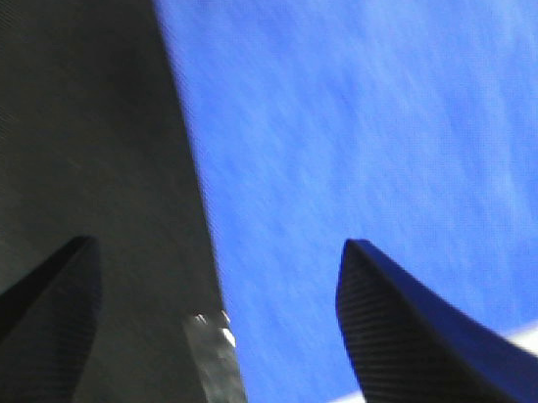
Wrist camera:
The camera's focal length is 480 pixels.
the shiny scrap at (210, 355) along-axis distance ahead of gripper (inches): 5.9
